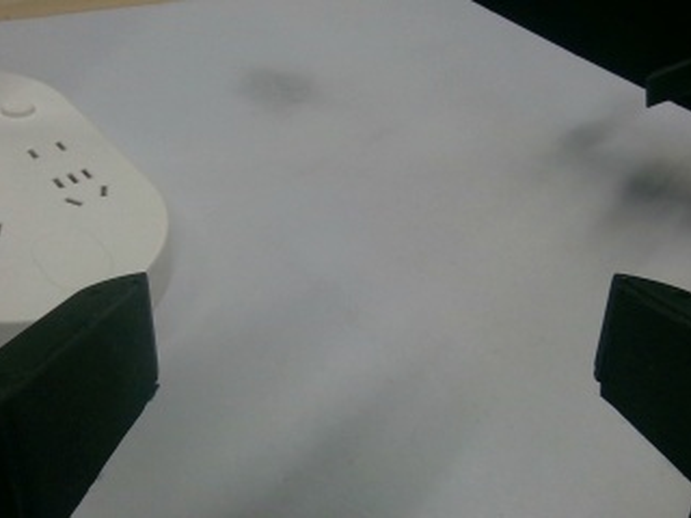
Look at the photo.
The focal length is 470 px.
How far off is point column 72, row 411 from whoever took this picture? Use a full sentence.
Point column 72, row 411 lies at roughly 6.3 cm from the camera.
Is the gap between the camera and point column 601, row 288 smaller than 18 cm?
No
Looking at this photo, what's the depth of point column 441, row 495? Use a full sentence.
The camera is separated from point column 441, row 495 by 18.2 cm.
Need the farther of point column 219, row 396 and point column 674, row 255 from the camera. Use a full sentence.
Comparing point column 219, row 396 with point column 674, row 255, the object at greater depth is point column 674, row 255.
